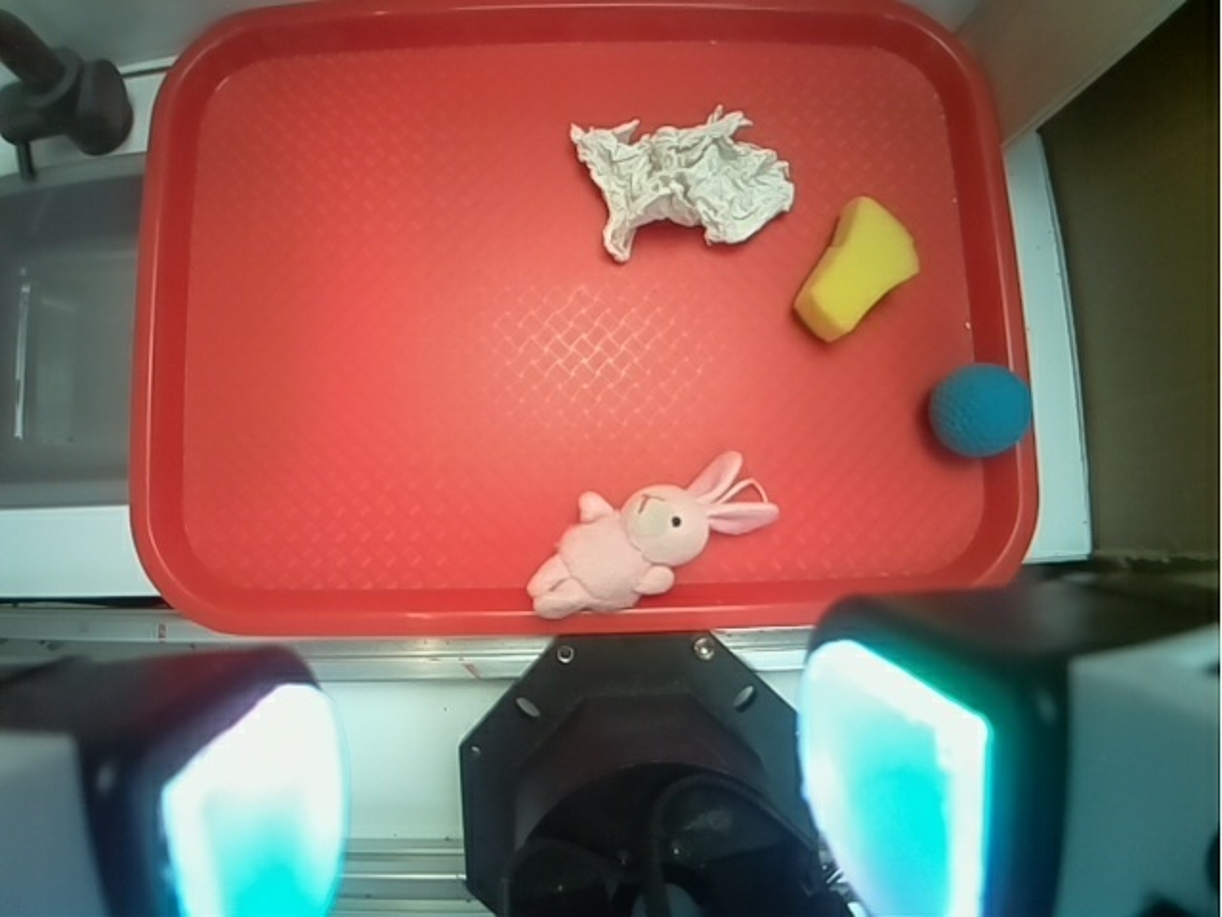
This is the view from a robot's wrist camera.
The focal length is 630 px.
(1) When pixel columns are numbered from the right, which object has the smaller column index, the blue ball located at (980,407) or the crumpled white tissue located at (678,180)?
Solution: the blue ball
(2) A robot computes the horizontal offset from the pink plush bunny located at (638,539) to the blue ball located at (980,407) in image pixels, with x increasing rightward. Is that offset positive or negative?
Solution: positive
(3) To move the yellow sponge located at (858,268) onto the spot of the pink plush bunny located at (638,539) by the shortest path, which way does it go in the image, right or left?
Solution: left
